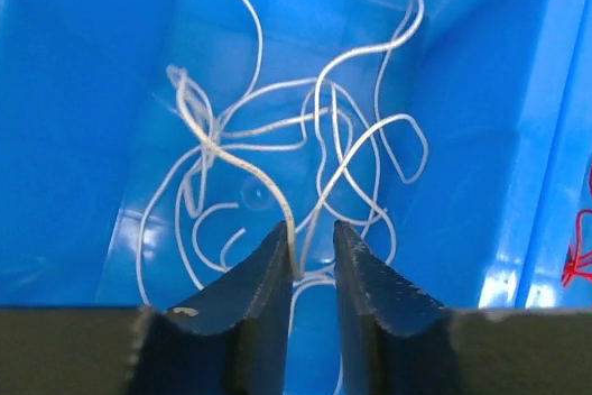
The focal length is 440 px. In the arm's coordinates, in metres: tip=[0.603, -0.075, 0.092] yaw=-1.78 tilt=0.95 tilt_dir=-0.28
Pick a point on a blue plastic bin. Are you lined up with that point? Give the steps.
Blue plastic bin: at (72, 27)
Where the gripper would land if lowered straight down: (301, 222)
Gap right in the picture ~ -0.077 m
Gap up in the picture ~ 0.065 m
Picture right, in the arm's axes = (cos(yaw), sin(yaw)) = (cos(-1.78), sin(-1.78)) = (-0.208, -0.978)
Picture up, in the arm's axes = (-sin(yaw), cos(yaw)) = (0.978, -0.208)
Move = gap right * picture right + gap up * picture up = -0.077 * (-0.208, -0.978) + 0.065 * (0.978, -0.208) = (0.080, 0.062) m
New position = tip + move = (0.603, -0.075) + (0.080, 0.062) = (0.683, -0.013) m
Distance to move = sqrt(0.080**2 + 0.062**2) = 0.101 m
Lined up (within 0.02 m)? 0.101 >= 0.02, so no
